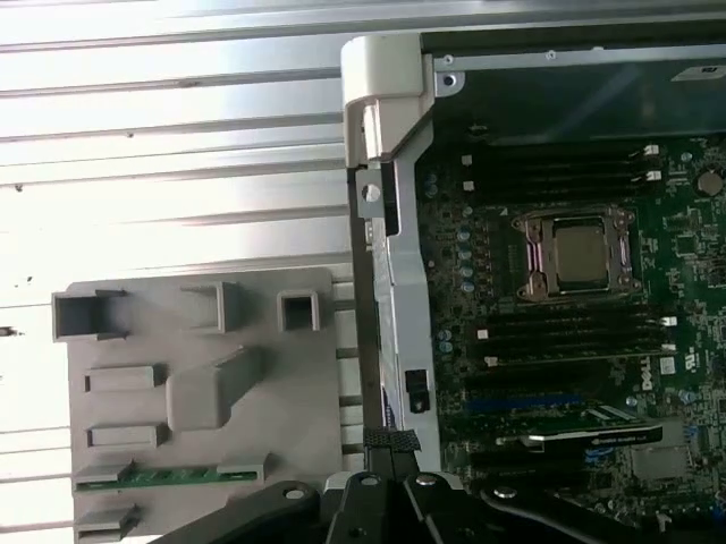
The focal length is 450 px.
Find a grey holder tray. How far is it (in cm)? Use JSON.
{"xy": [305, 418], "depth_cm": 36.4}
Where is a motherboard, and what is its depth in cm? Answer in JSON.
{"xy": [681, 283], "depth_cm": 36.4}
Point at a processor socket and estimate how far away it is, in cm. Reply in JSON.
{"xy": [575, 256], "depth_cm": 35.6}
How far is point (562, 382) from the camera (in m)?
0.358
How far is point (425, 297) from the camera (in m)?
0.206
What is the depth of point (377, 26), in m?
0.383
